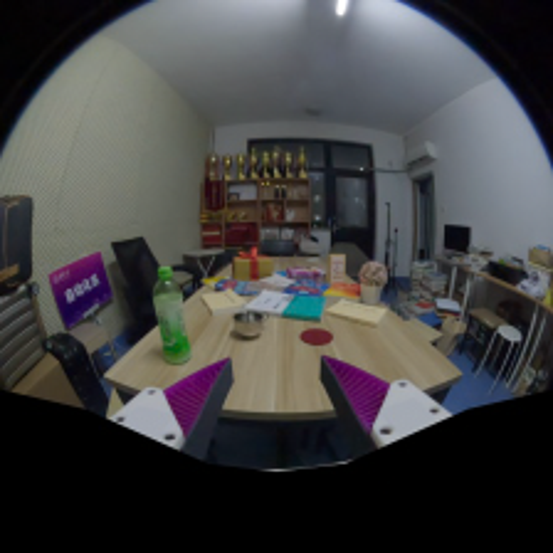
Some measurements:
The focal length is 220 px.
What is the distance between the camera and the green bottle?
Roughly 39.1 cm.

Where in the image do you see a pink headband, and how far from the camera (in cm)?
I can't spot any pink headband.

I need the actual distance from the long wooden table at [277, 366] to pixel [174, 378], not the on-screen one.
It comes to 22.6 cm.

